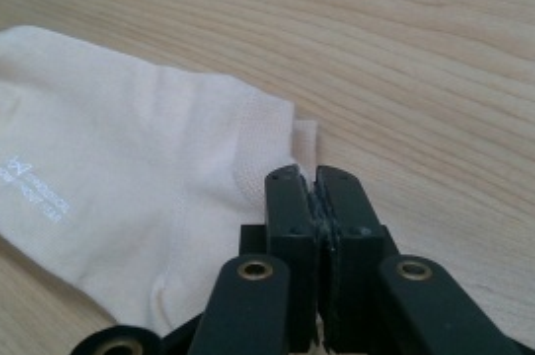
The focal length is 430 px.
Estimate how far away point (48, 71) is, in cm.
17.6
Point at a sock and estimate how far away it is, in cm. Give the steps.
Location: (103, 152)
Opposite edges: (27, 253), (165, 67)
Size in the image = √((165 - 27)² + (253 - 67)²) = 232 px
Actual size ≈ 7.8 cm
Depth = focal length × actual size / size in the image = 430 × 7.8 / 232 = 14.5 cm
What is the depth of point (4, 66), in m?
0.182
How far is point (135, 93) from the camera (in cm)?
15.8
